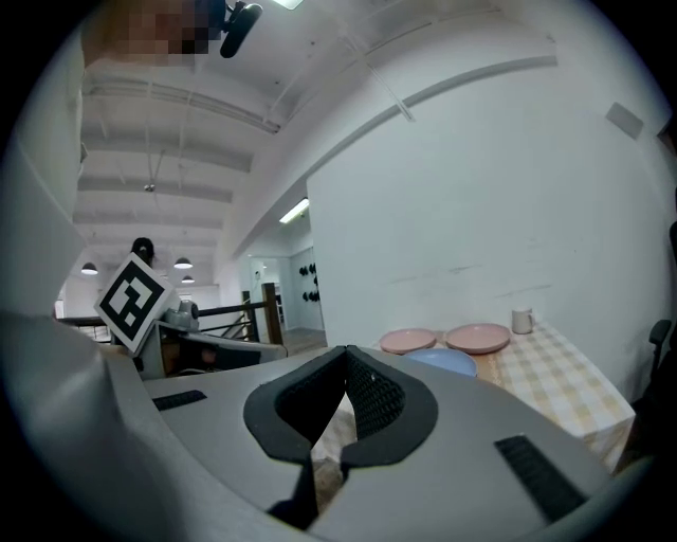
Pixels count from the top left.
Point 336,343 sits 43.9 in from the camera.
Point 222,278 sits 189.7 in from the camera.
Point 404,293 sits 31.8 in from the camera.
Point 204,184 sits 109.5 in from the camera.
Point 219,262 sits 182.7 in from the camera.
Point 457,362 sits 14.0 in from the camera.
